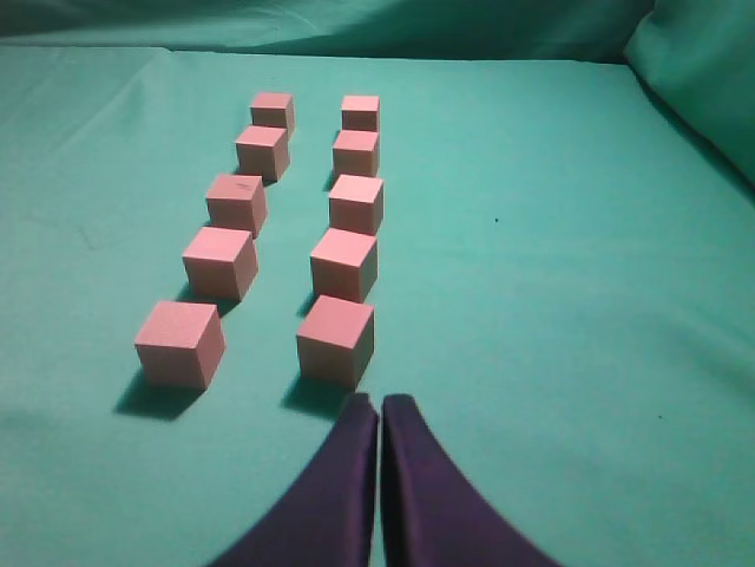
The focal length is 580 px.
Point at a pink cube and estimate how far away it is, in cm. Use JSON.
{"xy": [179, 343], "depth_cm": 26.1}
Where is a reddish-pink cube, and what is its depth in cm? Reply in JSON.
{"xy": [237, 206], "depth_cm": 36.7}
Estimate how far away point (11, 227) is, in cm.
38.1
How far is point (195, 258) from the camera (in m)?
0.315
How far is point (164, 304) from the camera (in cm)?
28.0
